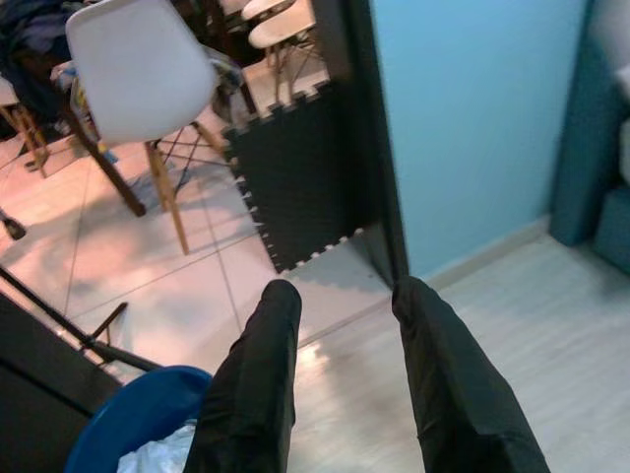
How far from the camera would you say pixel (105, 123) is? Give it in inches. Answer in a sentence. I'd say 41.7 inches.
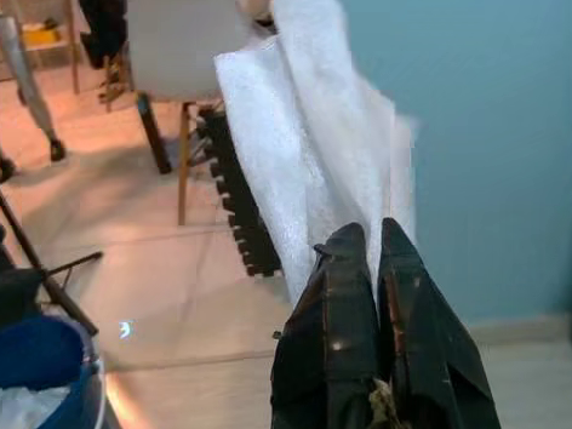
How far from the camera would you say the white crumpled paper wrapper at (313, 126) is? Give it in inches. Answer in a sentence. I'd say 4.6 inches.
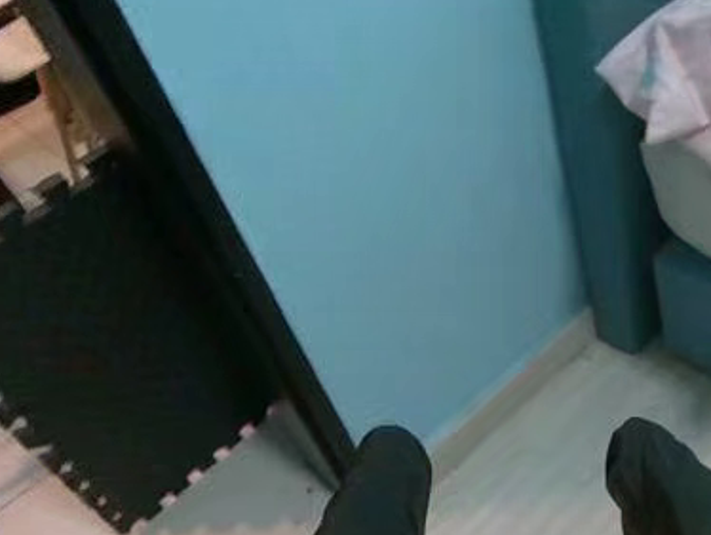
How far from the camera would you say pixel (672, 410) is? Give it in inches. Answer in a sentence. I'd say 38.1 inches.
